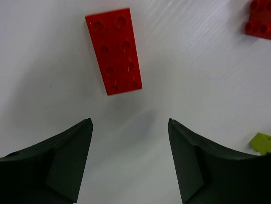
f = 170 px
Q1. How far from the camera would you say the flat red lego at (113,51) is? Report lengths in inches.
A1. 5.0

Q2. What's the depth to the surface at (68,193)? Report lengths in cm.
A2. 10.0

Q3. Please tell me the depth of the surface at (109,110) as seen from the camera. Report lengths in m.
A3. 0.174

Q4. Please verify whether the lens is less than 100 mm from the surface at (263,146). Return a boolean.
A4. False

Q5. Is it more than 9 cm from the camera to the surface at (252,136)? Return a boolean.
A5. True

